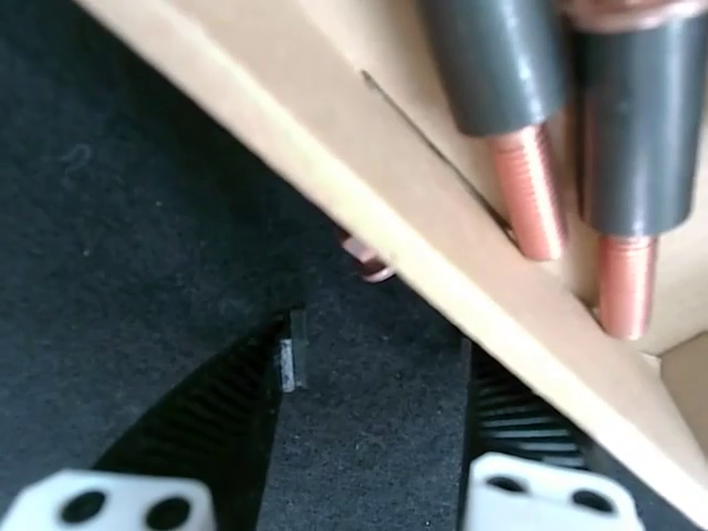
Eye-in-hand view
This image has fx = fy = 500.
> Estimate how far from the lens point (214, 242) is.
~12.5 cm.
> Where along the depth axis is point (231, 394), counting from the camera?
~9.8 cm.
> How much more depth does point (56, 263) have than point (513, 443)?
~4.4 cm.
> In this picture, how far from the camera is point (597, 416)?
~8.5 cm.
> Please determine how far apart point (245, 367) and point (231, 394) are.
~0.8 cm.
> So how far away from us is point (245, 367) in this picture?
~10.5 cm.
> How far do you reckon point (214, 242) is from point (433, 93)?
~6.5 cm.
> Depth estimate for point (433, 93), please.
~9.1 cm.
